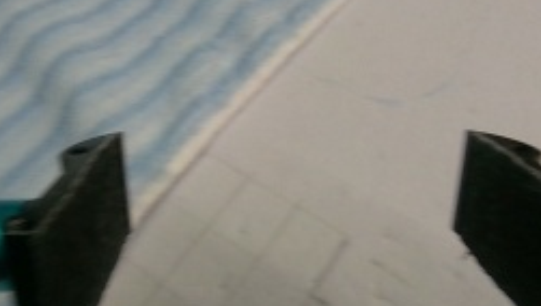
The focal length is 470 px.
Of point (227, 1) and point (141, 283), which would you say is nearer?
point (141, 283)

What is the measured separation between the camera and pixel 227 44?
20.6 centimetres

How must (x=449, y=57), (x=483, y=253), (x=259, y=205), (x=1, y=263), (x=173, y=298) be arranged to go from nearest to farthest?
1. (x=1, y=263)
2. (x=483, y=253)
3. (x=173, y=298)
4. (x=259, y=205)
5. (x=449, y=57)

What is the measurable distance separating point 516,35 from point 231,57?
0.137m

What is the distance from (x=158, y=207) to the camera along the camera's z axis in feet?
0.510

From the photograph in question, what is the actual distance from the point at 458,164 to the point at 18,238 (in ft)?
0.510

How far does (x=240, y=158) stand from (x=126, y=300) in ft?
0.205

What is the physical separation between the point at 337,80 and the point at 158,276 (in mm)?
109

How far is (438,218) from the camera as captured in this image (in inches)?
6.45

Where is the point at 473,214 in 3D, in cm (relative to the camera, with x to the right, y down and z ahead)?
(4.2, 1.3, 9.9)

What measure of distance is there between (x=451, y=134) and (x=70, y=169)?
149 millimetres

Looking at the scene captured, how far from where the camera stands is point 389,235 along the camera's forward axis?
15.8cm

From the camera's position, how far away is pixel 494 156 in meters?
0.092

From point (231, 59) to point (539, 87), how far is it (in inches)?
5.26

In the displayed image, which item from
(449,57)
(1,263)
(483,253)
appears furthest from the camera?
(449,57)

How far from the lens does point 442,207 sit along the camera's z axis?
16.6 centimetres

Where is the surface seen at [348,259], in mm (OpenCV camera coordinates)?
(24, 34, 151)

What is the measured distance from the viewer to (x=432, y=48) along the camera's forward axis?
217 millimetres

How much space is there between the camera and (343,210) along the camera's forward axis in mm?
162

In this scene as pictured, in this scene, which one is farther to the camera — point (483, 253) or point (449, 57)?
point (449, 57)

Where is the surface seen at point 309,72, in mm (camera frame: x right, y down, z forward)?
(16, -35, 201)

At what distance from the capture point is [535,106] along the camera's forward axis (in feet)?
0.657

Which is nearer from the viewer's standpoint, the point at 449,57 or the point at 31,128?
the point at 31,128
